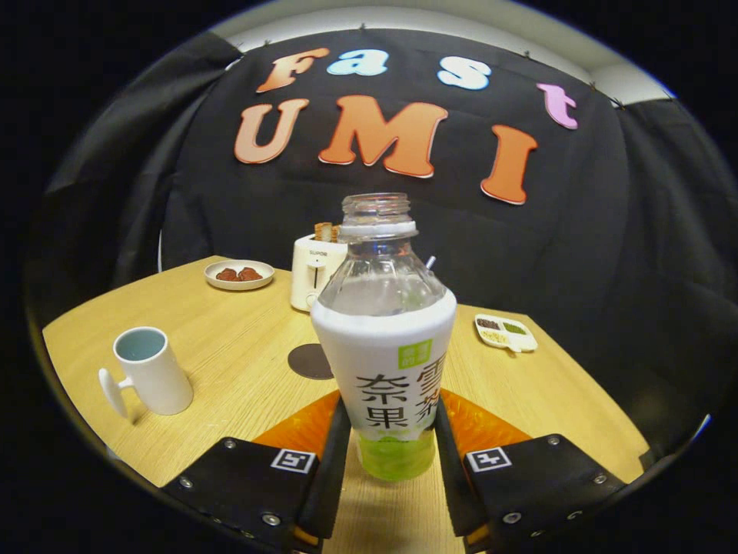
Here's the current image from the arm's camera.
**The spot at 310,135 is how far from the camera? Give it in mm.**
Looking through the camera, the spot at 310,135 is about 688 mm away.

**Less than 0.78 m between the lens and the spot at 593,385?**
yes

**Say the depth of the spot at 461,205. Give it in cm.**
The estimated depth of the spot at 461,205 from the camera is 67.3 cm.

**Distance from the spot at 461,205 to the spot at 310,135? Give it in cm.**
The segment joining the spot at 310,135 and the spot at 461,205 has a length of 55.1 cm.

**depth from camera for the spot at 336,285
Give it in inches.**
The camera sees the spot at 336,285 at a depth of 3.7 in.

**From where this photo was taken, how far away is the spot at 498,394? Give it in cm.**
The spot at 498,394 has a depth from the camera of 31.7 cm.

